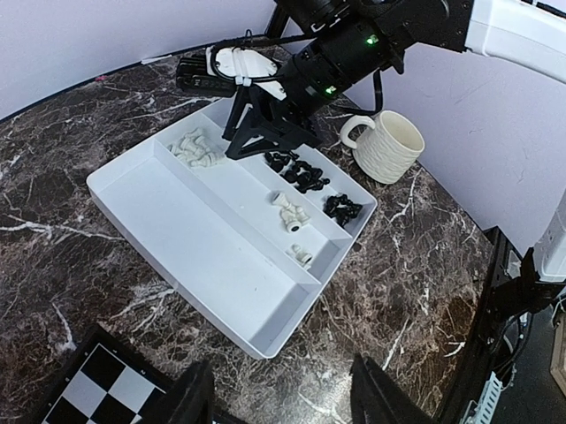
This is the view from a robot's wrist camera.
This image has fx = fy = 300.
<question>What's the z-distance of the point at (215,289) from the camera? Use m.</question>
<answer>about 0.306 m</answer>
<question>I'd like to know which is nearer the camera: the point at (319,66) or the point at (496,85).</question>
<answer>the point at (319,66)</answer>
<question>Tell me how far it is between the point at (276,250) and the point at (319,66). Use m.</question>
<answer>about 0.194 m</answer>
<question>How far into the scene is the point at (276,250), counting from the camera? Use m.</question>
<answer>about 0.330 m</answer>
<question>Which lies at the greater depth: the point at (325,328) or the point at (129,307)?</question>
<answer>the point at (325,328)</answer>
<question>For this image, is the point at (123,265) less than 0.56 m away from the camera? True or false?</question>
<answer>true</answer>
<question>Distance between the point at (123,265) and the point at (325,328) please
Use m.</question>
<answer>about 0.231 m</answer>
